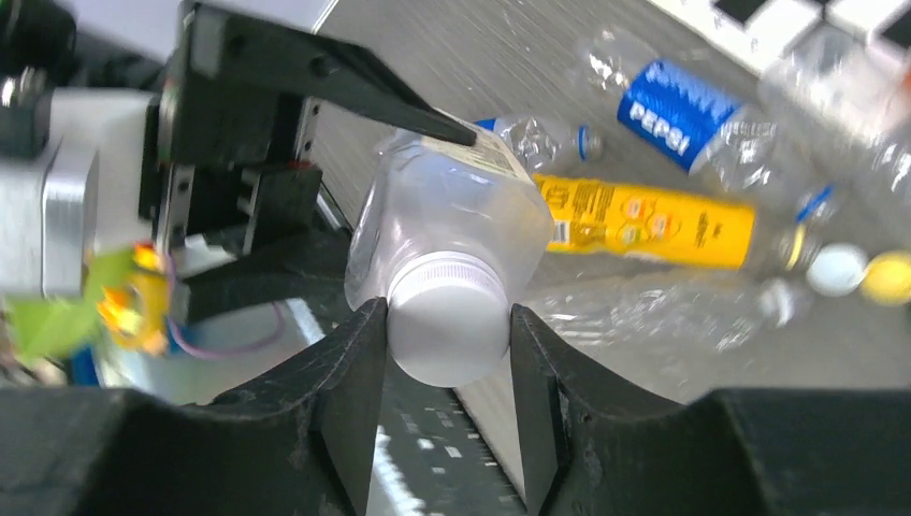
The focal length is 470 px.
From the jaws, the yellow bottle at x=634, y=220 is off to the right as seen in the photo.
Since the white cap at x=447, y=327 won't move, the yellow bottle must go to the left in the image to meet it.
Toward the white cap at x=447, y=327, the yellow bottle must move in the image in this vertical direction: down.
toward the yellow bottle, the camera-relative depth direction for the white cap at x=447, y=327: farther
